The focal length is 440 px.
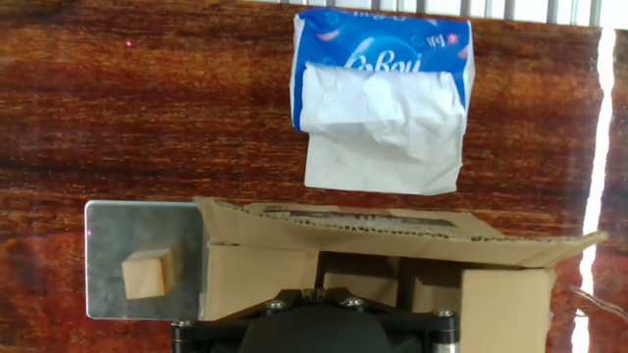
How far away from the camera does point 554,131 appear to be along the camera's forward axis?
41.4 centimetres

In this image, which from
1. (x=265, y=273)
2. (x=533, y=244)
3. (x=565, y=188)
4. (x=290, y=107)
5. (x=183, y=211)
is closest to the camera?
(x=533, y=244)

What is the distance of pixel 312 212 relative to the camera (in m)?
0.383

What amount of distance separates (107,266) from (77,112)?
0.138m

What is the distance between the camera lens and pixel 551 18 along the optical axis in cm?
40.4

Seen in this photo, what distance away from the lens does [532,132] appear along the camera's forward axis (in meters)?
0.413

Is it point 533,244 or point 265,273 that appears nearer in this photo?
point 533,244

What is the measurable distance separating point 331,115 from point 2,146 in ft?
0.958

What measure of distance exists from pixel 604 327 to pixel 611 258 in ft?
0.227

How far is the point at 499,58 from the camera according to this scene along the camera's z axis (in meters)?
0.405

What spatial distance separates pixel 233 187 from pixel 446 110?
0.197 m

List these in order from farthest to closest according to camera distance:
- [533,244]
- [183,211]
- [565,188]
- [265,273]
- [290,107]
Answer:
1. [565,188]
2. [183,211]
3. [290,107]
4. [265,273]
5. [533,244]

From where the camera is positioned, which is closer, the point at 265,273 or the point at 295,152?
the point at 265,273

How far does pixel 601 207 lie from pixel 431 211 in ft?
0.536

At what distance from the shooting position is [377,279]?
0.355m

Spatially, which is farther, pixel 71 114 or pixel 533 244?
pixel 71 114

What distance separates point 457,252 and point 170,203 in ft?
0.832

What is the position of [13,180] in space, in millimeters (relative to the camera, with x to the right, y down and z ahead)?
(-271, -2, 394)

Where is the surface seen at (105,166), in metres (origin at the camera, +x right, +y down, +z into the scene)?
(-0.190, -0.015, 0.397)

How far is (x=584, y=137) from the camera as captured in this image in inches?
16.36

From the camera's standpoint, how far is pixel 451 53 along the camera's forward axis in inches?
13.94

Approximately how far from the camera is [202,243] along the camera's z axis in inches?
15.50

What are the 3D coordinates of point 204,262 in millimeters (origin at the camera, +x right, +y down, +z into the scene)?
(-101, 71, 395)
